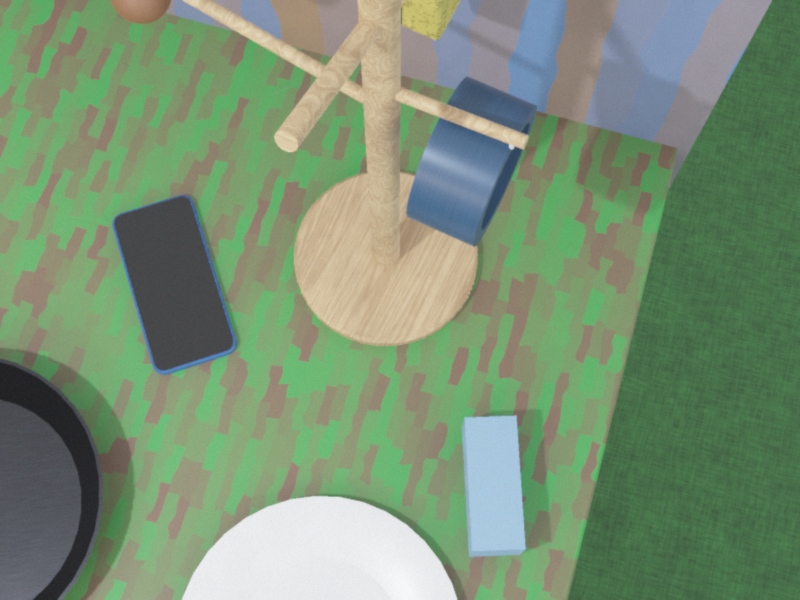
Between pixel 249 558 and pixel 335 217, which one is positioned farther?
pixel 335 217

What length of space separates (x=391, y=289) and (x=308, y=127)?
1.467 feet

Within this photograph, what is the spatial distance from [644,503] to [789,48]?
82.3 centimetres

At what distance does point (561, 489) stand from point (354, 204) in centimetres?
30.0

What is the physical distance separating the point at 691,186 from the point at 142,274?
1.211 m

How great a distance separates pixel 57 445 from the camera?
1.031m

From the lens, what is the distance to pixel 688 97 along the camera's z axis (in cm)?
102.7

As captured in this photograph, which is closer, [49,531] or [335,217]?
[49,531]

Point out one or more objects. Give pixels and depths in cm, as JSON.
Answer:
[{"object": "phone", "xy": [174, 285], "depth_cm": 106.8}, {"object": "block", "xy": [493, 486], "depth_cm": 98.3}]

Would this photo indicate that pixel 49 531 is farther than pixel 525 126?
Yes

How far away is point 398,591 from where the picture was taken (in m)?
0.994

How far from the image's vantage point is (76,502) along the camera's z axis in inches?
40.05

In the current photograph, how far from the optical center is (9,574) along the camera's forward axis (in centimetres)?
100.0

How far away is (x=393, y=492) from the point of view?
1.024 metres

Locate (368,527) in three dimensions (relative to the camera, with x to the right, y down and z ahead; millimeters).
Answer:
(-25, 183, 1003)

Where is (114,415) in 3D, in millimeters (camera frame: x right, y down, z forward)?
(-238, 96, 1043)

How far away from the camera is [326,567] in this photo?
1.002m

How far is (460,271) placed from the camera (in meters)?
1.066
